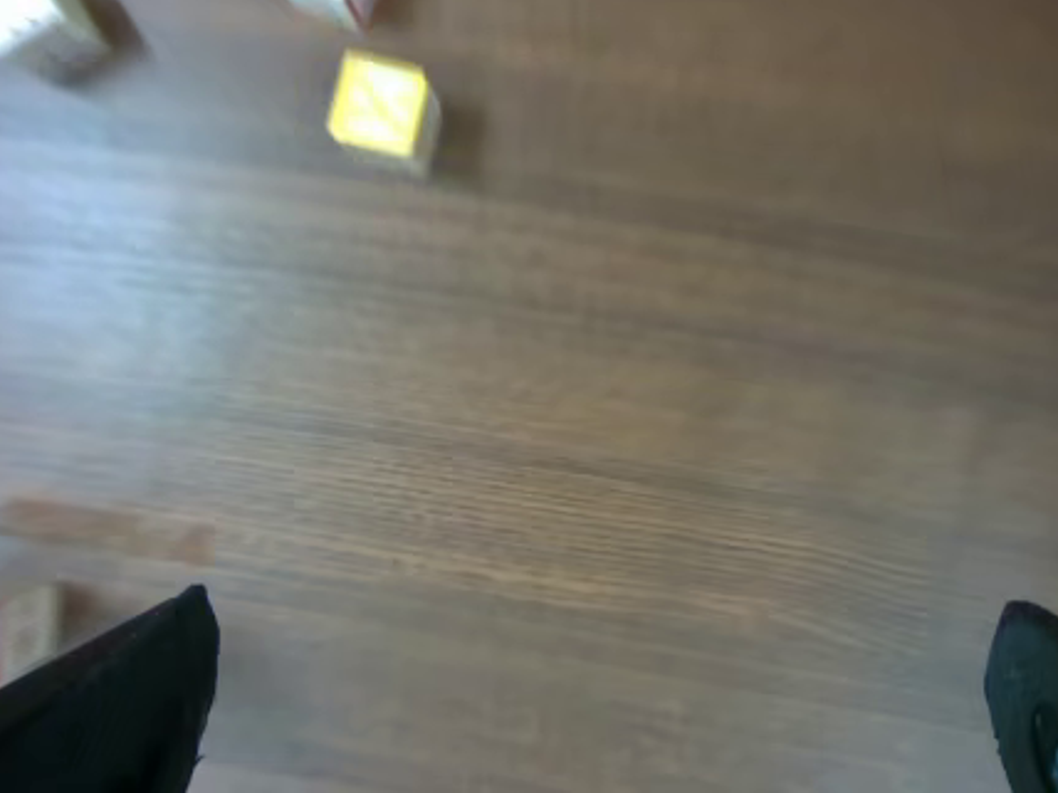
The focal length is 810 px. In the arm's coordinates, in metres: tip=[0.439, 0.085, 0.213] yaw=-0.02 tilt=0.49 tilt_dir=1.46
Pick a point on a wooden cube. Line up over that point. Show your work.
Wooden cube: pixel (21, 11)
Spot straight below the gripper: (579, 467)
Gap right in the image ≈ -0.206 m
Gap up in the image ≈ 0.168 m
Image right, in the arm's axes = (cos(yaw), sin(yaw)) = (cos(-0.02), sin(-0.02)) = (1.000, -0.020)
Image up, in the arm's axes = (-sin(yaw), cos(yaw)) = (0.020, 1.000)
Move = gap right × image right + gap up × image up = -0.206 × (1.000, -0.020) + 0.168 × (0.020, 1.000) = (-0.203, 0.172) m
Target = tip + move = (0.439, 0.085) + (-0.203, 0.172) = (0.236, 0.257) m
Length of the move = √((-0.203)² + 0.172²) = 0.266 m
Lined up before moving (within 0.02 m)? 0.266 ≥ 0.02, so no
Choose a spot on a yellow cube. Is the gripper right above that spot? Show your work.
Yellow cube: pixel (381, 124)
Spot straight below the gripper: (579, 467)
Gap right in the image ≈ -0.074 m
Gap up in the image ≈ 0.127 m
Image right, in the arm's axes = (cos(yaw), sin(yaw)) = (cos(-0.02), sin(-0.02)) = (1.000, -0.020)
Image up, in the arm's axes = (-sin(yaw), cos(yaw)) = (0.020, 1.000)
Move = gap right × image right + gap up × image up = -0.074 × (1.000, -0.020) + 0.127 × (0.020, 1.000) = (-0.071, 0.128) m
Target = tip + move = (0.439, 0.085) + (-0.071, 0.128) = (0.368, 0.213) m
Length of the move = √((-0.071)² + 0.128²) = 0.146 m
Lined up (within 0.02 m)? 0.146 ≥ 0.02, so no
